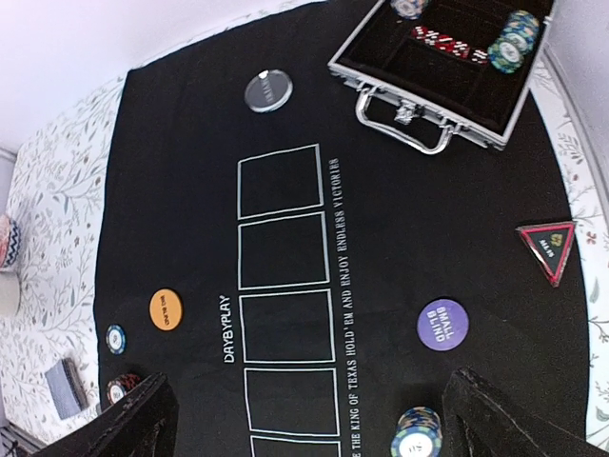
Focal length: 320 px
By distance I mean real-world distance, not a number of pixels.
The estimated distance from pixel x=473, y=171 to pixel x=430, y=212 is 2.4 in.
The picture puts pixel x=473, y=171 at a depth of 11.3 in.
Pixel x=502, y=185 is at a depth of 10.8 in.
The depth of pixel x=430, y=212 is 11.5 in.
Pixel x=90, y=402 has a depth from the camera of 14.4 in.
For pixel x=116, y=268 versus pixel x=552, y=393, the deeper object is pixel x=116, y=268.
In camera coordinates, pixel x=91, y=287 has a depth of 15.9 in.
